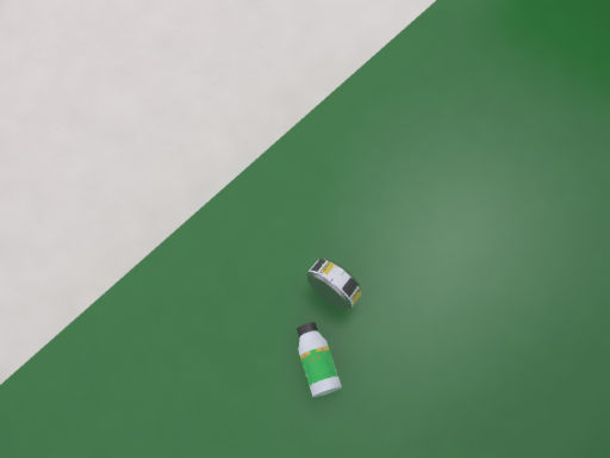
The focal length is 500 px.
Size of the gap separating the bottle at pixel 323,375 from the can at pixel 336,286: 4.3 cm
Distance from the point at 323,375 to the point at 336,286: 12.5 cm
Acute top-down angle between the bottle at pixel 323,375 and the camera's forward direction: 17°
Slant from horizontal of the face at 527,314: 0°
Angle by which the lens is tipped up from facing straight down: 25°
